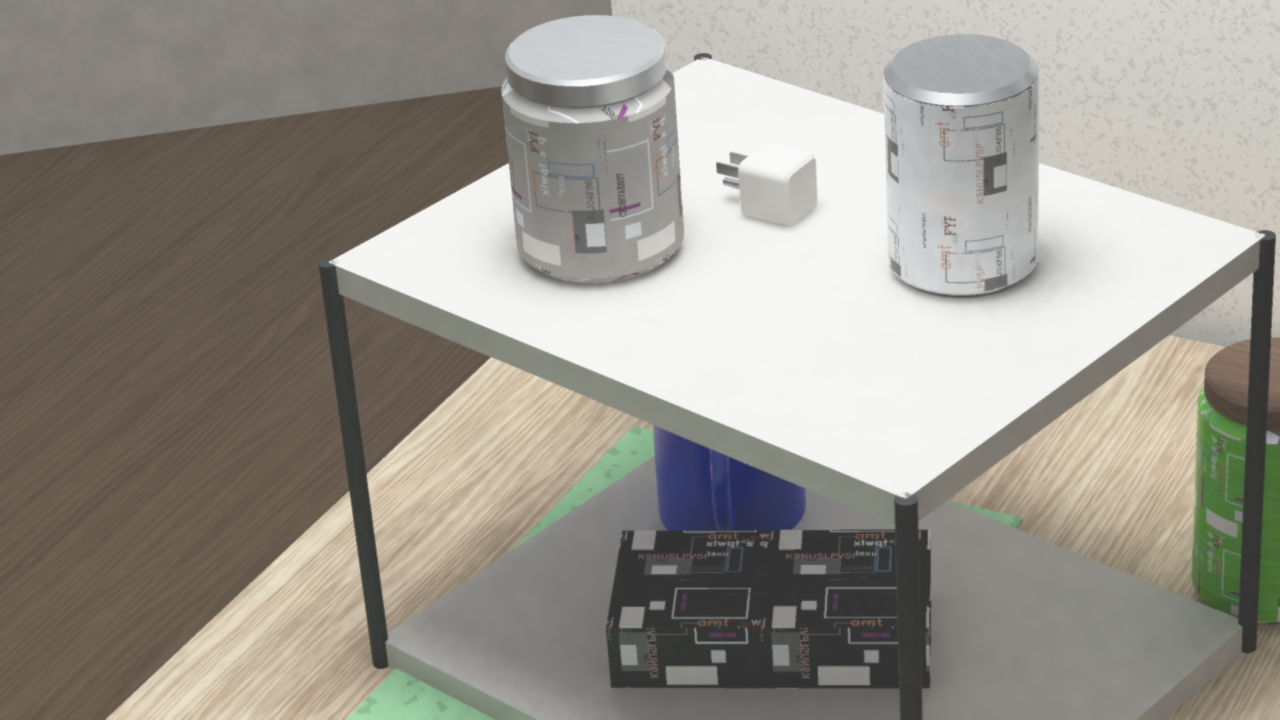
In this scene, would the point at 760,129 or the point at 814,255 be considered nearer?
the point at 814,255

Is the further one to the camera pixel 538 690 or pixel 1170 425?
pixel 1170 425

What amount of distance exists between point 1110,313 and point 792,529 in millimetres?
335

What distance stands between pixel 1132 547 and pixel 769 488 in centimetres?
21.1

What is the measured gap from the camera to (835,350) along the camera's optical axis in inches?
56.95

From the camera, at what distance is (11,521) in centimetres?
342.8

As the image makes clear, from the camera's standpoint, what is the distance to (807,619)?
1.596 metres

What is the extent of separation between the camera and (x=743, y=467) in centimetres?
170.1

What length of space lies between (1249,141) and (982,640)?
1.330 ft

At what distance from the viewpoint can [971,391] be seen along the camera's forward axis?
140.7cm

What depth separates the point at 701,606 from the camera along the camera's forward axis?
63.46 inches

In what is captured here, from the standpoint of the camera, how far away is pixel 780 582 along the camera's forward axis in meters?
1.626

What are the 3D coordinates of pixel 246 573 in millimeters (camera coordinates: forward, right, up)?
(3309, -427, -232)

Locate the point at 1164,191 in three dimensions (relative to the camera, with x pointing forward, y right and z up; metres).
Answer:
(1.905, 0.328, 0.105)

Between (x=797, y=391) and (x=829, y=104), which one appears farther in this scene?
(x=829, y=104)

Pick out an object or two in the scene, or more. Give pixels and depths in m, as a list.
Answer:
- box (760,609): 1.606 m
- can (962,164): 1.439 m

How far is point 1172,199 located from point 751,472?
37.4cm

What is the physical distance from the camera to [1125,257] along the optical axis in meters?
1.505
